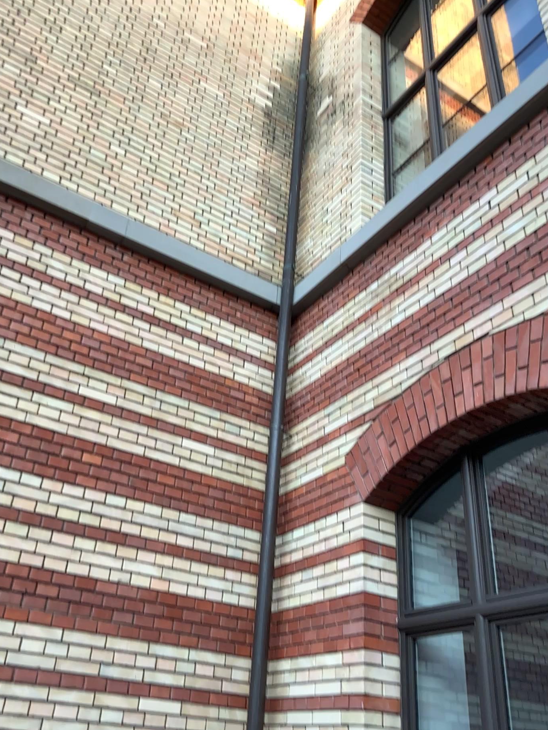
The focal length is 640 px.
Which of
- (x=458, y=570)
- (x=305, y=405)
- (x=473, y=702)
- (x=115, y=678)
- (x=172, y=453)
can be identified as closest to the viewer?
(x=473, y=702)

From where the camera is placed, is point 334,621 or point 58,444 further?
point 58,444

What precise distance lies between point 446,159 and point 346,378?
1.54m

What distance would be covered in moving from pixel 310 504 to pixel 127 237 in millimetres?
2312

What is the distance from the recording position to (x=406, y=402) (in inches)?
145

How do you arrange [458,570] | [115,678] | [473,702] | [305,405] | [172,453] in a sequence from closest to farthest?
[473,702] → [115,678] → [458,570] → [172,453] → [305,405]

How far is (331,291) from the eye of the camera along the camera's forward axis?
491cm

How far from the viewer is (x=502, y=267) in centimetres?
335

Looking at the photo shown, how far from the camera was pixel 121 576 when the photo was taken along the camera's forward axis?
3731 mm

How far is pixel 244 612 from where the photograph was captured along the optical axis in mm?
4036

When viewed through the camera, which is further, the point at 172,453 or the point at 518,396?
the point at 172,453

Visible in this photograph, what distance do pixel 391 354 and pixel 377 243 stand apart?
1033 mm

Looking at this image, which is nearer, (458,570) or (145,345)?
(458,570)

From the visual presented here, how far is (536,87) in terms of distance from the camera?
348cm

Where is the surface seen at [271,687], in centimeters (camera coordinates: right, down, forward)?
(-1, 189, 377)

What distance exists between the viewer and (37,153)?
15.2ft

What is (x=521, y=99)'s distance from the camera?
359 cm

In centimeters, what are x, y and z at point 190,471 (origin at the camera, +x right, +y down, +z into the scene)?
(-55, 71, 426)

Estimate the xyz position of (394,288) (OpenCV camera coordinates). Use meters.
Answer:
(0.79, -0.50, 4.17)

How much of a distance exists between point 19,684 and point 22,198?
2.99 m

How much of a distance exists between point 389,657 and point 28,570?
196 centimetres

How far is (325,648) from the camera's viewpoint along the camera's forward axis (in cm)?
353

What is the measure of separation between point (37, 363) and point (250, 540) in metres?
1.78
